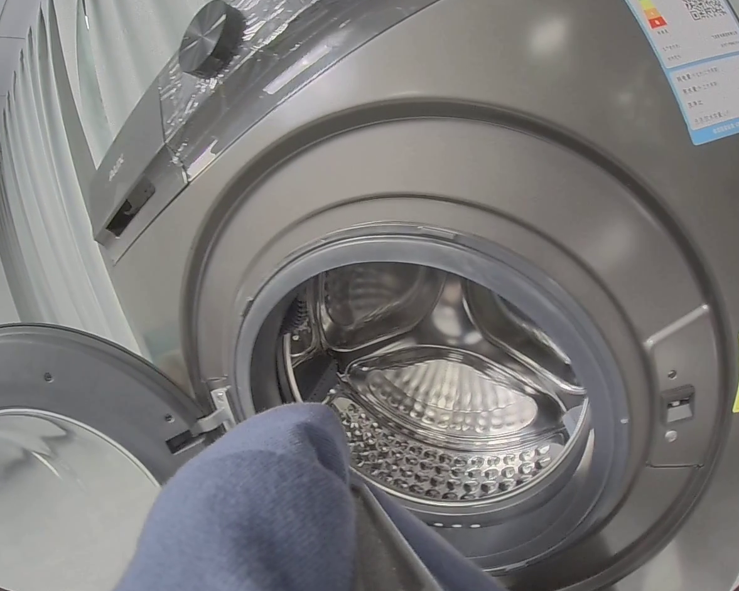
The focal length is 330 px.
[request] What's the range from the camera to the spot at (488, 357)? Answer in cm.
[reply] The depth is 49 centimetres.
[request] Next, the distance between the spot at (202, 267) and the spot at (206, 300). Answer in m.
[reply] Best guess: 0.03 metres.
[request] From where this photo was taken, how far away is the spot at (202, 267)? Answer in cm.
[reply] 27 centimetres from the camera.
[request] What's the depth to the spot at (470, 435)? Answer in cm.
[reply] Depth: 49 centimetres.
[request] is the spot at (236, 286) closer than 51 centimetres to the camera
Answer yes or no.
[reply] Yes.
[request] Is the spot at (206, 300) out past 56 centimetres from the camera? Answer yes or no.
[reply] No.
